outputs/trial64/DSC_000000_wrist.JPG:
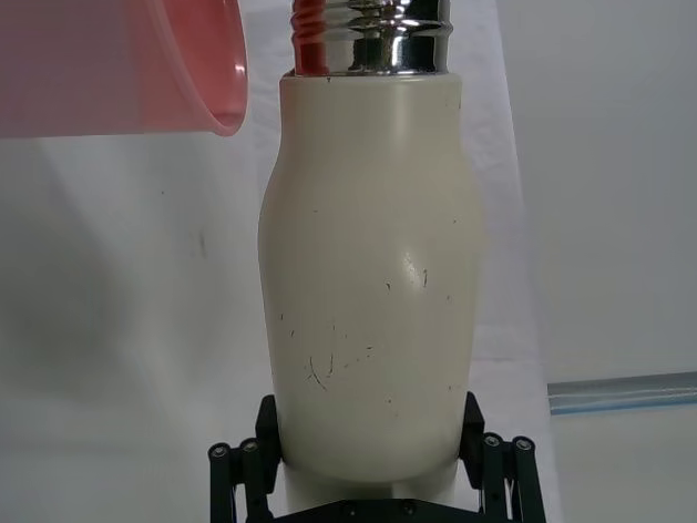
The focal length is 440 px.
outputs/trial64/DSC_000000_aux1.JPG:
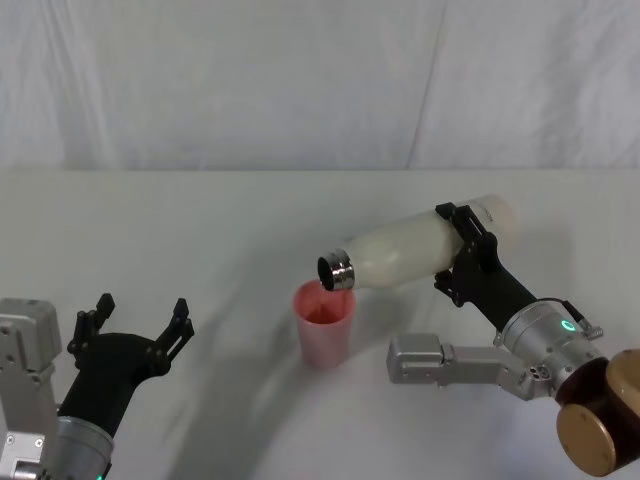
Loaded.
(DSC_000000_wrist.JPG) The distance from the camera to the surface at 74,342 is 17.0 centimetres.
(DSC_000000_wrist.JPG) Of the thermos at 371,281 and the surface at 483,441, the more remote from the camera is the surface at 483,441.
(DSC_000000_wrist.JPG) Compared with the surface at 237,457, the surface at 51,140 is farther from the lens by 2.2 centimetres.
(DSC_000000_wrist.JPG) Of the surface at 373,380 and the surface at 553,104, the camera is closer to the surface at 373,380.
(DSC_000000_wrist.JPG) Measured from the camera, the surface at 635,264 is 72.2 centimetres away.
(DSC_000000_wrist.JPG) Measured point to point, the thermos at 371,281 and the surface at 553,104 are 77.2 centimetres apart.
